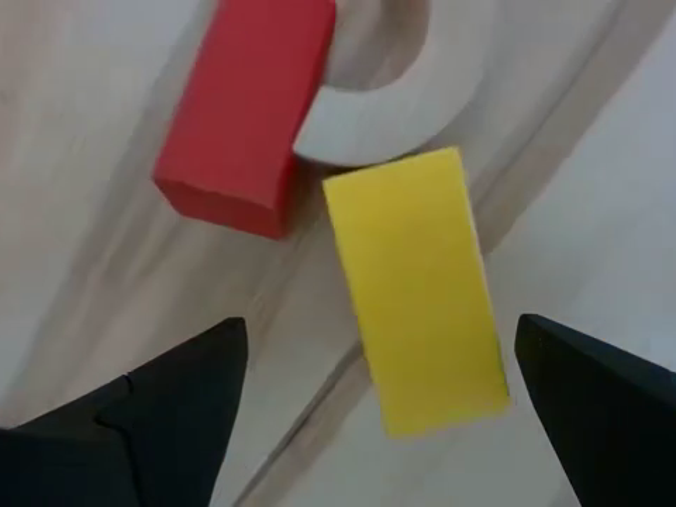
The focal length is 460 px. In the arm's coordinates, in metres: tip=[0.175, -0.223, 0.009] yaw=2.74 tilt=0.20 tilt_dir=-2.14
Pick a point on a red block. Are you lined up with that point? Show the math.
Red block: pixel (224, 171)
Where the gripper would land: (371, 310)
Error right in the image: about -0.036 m
Error up in the image: about 0.040 m
Image right, in the arm's axes = (cos(yaw), sin(yaw)) = (cos(2.74), sin(2.74)) = (-0.920, 0.391)
Image up, in the arm's axes = (-sin(yaw), cos(yaw)) = (-0.391, -0.920)
Move = error right * image right + error up * image up = -0.036 * (-0.920, 0.391) + 0.040 * (-0.391, -0.920) = (0.017, -0.051) m
Goal = tip + move = (0.175, -0.223) + (0.017, -0.051) = (0.192, -0.274) m
Length of the move = sqrt(0.017^2 + (-0.051)^2) = 0.054 m
Lined up (within 0.02 m)? 0.054 >= 0.02, so no
